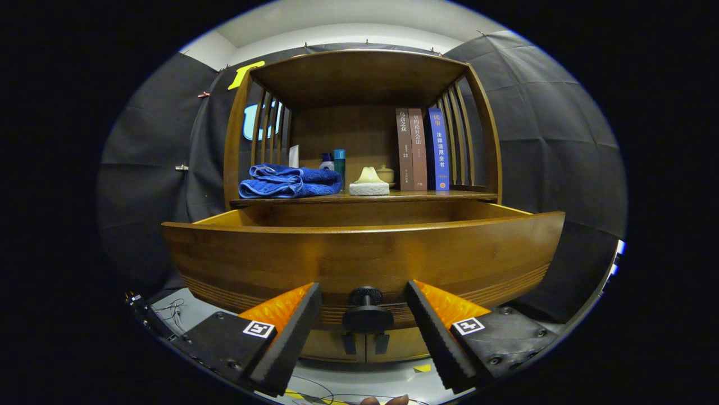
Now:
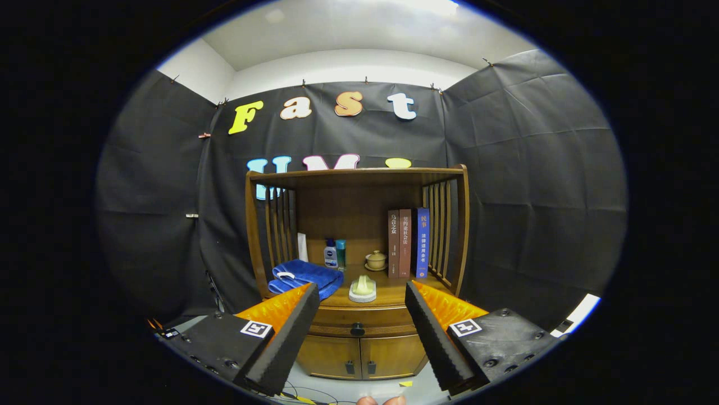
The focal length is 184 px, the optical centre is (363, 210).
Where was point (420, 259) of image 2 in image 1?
[438, 164]
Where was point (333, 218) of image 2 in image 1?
[332, 135]
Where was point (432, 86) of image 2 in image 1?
[432, 49]
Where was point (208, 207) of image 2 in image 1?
[199, 159]
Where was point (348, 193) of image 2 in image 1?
[350, 110]
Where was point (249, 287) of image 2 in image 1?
hidden
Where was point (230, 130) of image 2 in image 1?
[229, 86]
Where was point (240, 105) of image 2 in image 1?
[241, 67]
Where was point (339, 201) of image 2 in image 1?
[339, 117]
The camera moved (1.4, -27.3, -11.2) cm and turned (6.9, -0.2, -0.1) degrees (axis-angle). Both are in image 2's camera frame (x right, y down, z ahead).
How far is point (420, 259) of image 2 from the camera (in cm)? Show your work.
In image 1: (438, 164)
Lens distortion: too large to triangulate
Depth ≈ 57.4 cm
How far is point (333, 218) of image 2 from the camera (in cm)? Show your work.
In image 1: (332, 135)
Lens distortion: too large to triangulate
Depth ≈ 75.4 cm
